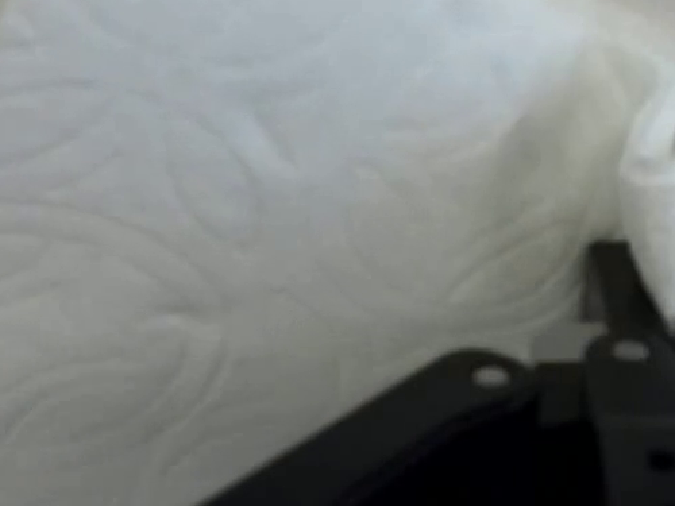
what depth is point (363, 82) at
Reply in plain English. Point (363, 82) is at a depth of 16.9 cm.
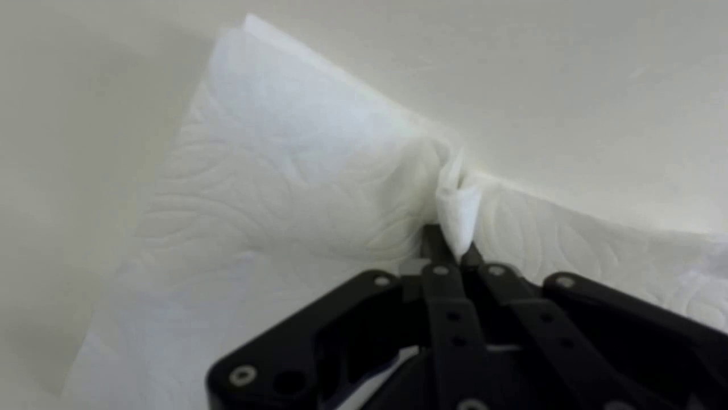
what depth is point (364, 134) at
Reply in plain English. Point (364, 134) is at a depth of 15.8 cm.
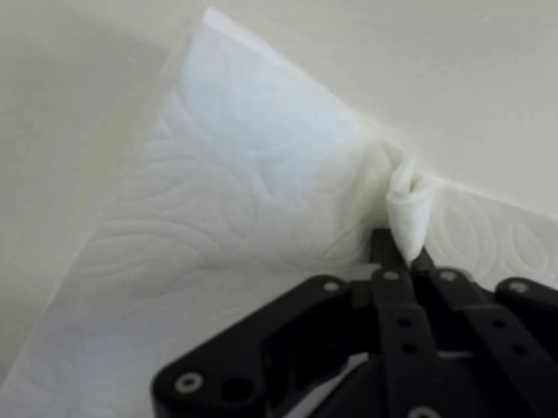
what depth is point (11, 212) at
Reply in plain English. Point (11, 212) is at a depth of 15.6 cm.
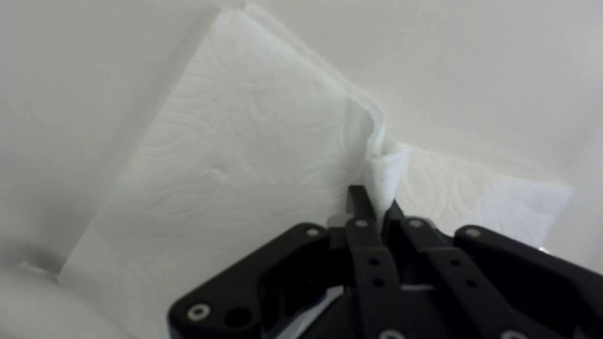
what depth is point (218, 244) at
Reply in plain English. Point (218, 244) is at a depth of 19.0 cm.
